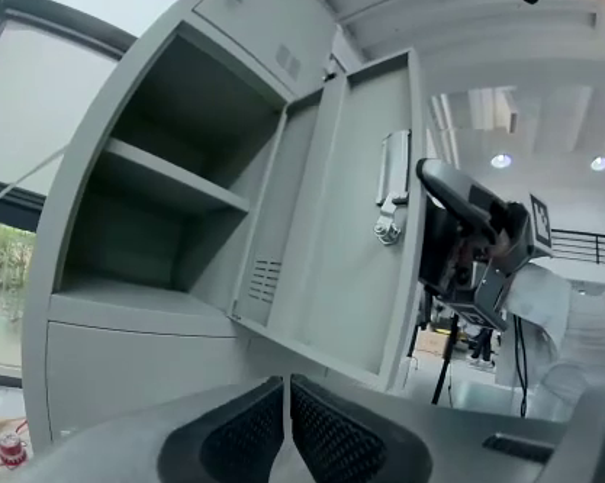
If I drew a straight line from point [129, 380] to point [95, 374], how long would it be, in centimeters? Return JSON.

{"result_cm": 4.5}

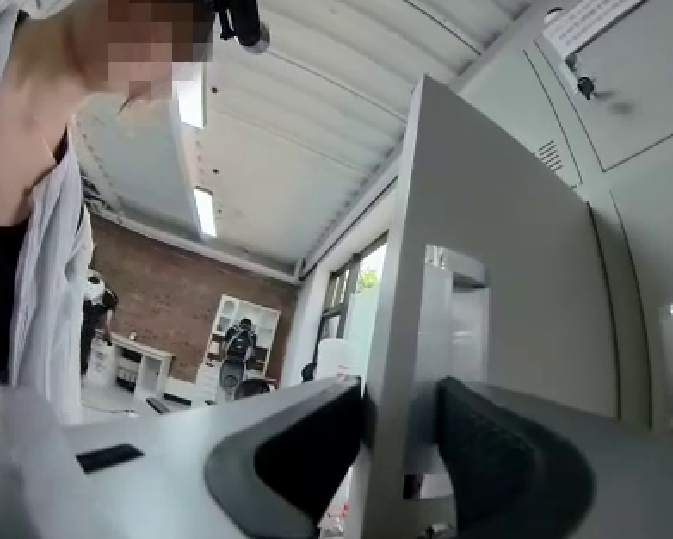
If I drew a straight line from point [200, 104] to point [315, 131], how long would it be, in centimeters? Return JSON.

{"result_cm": 91.1}

